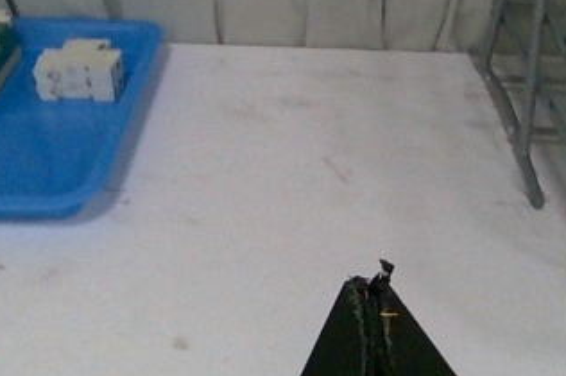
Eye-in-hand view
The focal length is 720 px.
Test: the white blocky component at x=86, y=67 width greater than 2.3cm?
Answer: yes
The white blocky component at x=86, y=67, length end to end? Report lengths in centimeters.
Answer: 8.2cm
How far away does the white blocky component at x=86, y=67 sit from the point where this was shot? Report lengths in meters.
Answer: 0.668m
